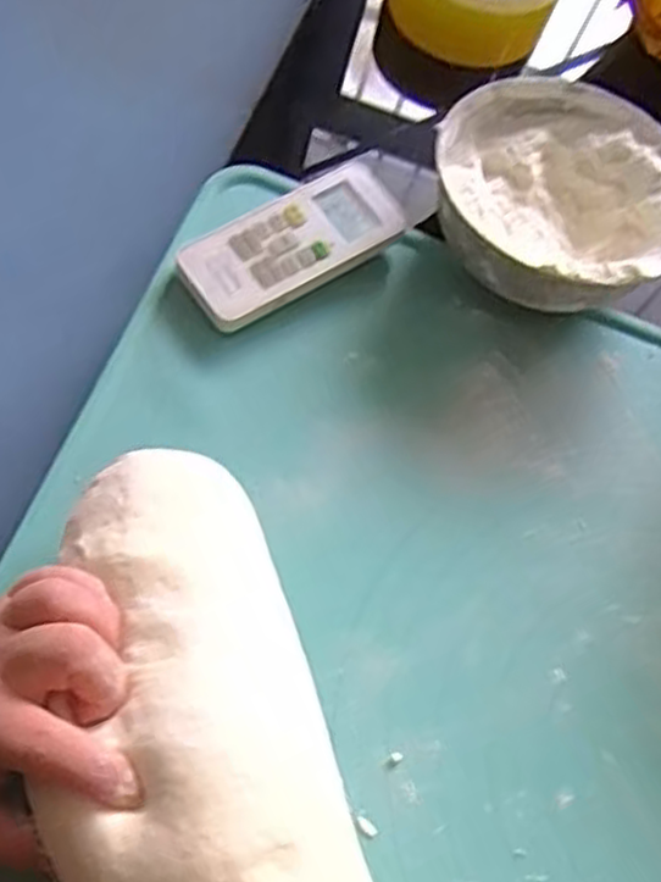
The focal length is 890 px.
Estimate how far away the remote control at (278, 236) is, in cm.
49.8
